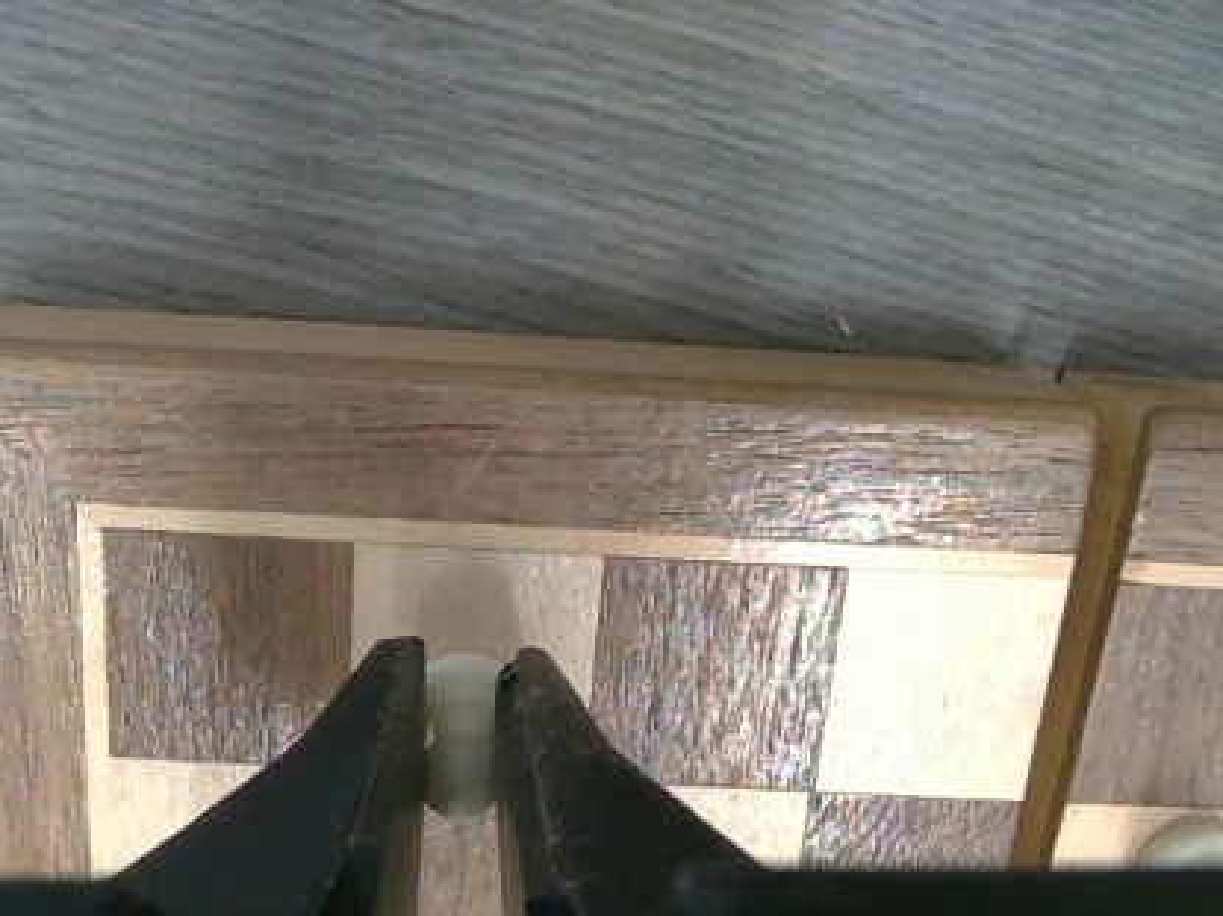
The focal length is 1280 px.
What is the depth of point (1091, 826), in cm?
16.6
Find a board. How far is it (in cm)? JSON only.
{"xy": [204, 496], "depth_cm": 15.0}
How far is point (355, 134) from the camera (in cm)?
16.3
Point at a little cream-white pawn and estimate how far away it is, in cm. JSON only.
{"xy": [464, 673], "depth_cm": 14.9}
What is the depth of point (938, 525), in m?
0.152
